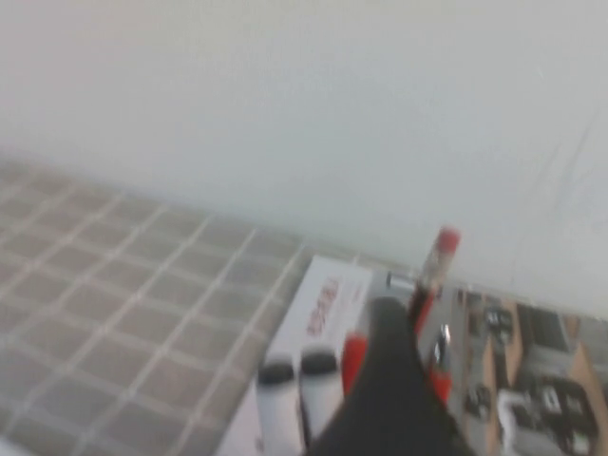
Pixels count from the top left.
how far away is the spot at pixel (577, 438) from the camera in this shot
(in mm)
354 mm

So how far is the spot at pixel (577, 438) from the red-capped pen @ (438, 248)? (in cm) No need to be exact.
19 cm

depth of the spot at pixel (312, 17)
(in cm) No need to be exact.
43 cm

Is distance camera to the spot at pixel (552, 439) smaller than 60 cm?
yes

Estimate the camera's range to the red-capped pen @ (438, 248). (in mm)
492 mm

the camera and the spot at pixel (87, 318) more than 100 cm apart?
no

